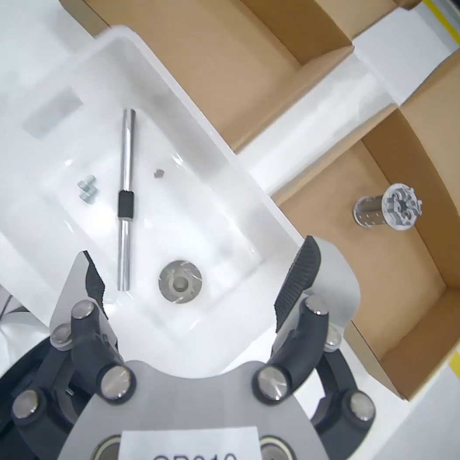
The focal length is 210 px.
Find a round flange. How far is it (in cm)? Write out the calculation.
Position in the image: (180, 283)
Endpoints: (165, 297), (195, 266)
Size in pixels = sqrt((195 - 165)^2 + (297 - 266)^2) = 43 px
Real size ≈ 5.5 cm
Depth = focal length * real size / size in pixels = 210 * 5.5 / 43 = 26.9 cm
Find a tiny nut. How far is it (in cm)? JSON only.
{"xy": [157, 174], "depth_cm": 27.9}
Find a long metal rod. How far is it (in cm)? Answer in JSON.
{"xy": [128, 154], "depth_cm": 26.9}
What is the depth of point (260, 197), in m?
0.209
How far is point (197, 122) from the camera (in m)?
0.201
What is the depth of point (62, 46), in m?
0.262
